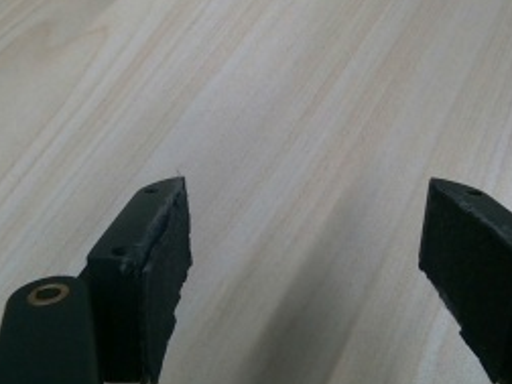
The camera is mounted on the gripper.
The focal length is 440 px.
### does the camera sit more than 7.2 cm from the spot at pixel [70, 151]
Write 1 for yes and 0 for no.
1

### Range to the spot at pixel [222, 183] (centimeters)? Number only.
14.7

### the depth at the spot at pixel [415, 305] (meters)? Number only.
0.132

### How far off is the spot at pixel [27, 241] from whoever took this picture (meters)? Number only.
0.140

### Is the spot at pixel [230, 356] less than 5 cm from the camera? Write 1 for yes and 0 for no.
0

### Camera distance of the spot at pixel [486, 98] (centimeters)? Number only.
16.0

